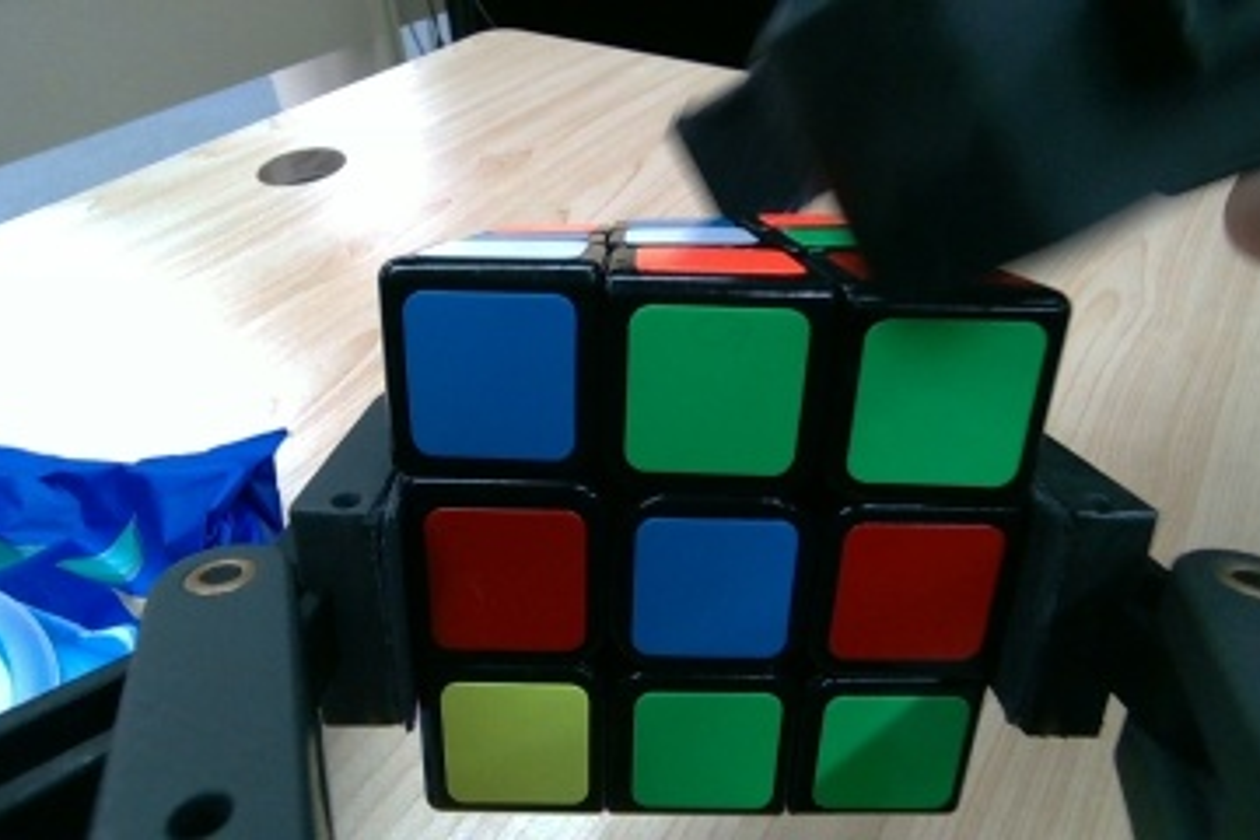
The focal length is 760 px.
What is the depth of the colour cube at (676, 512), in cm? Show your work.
True span: about 6.2 cm
Opposite edges: (400, 512), (1027, 512)
Span in pixels = 1027 - 400 = 627 px
Depth = focal length * true span / span in pixels = 760 * 6.2 / 627 = 7.5 cm
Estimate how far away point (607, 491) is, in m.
0.075
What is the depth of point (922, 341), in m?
0.068
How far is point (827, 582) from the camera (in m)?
0.076
